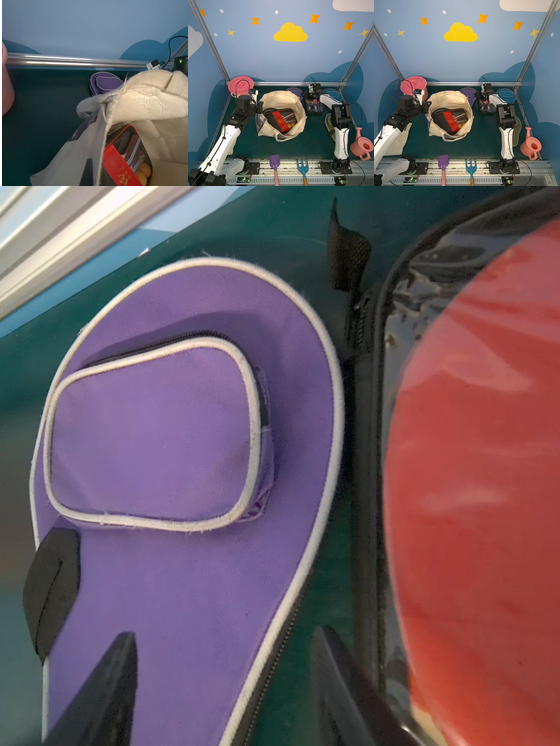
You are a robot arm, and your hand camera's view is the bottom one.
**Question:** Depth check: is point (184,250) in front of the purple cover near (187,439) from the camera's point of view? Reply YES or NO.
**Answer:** NO

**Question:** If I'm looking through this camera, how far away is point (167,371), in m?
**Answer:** Around 0.171 m

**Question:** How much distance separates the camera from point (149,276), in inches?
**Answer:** Around 7.1 in

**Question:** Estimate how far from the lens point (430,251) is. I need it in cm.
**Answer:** Around 13.1 cm

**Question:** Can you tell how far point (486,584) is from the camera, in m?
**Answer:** Around 0.111 m

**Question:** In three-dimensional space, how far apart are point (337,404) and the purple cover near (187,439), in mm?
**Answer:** Around 70 mm

